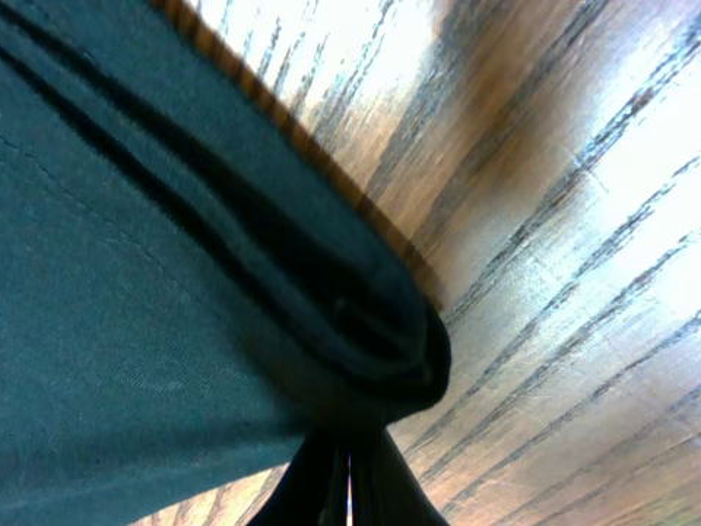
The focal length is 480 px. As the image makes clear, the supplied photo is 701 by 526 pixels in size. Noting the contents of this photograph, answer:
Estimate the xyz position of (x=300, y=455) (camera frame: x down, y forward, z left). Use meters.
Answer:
(0.029, 0.072, 0.008)

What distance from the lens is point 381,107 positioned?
0.06 meters

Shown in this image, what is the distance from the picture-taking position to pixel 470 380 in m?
0.09

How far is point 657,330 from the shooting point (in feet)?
0.25

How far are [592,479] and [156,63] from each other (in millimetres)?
113

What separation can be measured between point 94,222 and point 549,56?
0.258 ft

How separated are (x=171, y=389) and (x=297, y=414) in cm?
3.0

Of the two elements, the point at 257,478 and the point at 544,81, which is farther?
the point at 257,478

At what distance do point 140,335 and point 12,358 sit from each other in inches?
1.58

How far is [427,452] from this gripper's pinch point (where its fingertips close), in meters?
0.02

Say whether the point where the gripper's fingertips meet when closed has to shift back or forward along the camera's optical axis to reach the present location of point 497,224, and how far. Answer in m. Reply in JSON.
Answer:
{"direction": "back", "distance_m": 0.024}

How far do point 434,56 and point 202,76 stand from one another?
0.106ft

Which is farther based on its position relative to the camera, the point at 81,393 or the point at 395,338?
the point at 81,393

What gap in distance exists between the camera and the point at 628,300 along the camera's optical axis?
7.4 centimetres

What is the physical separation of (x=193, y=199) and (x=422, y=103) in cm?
4.0

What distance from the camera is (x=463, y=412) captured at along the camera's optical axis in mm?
95

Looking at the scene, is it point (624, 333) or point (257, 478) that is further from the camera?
point (257, 478)

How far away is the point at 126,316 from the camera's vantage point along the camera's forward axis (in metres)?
0.10

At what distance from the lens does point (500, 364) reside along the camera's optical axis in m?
0.09

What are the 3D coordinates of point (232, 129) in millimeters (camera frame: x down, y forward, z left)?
(-20, 71, 18)

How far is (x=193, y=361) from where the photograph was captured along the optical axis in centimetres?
10.1

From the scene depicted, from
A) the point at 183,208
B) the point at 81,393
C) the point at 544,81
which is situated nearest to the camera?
the point at 544,81

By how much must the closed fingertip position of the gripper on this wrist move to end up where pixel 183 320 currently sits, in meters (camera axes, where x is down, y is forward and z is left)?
(-0.023, 0.000, 0.033)

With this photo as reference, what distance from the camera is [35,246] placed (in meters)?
0.09

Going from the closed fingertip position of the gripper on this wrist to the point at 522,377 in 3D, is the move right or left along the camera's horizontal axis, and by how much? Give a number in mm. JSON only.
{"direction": "right", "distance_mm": 32}

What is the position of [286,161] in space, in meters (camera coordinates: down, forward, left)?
(-0.015, 0.071, 0.010)

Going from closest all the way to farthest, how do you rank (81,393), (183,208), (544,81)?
(544,81) < (183,208) < (81,393)
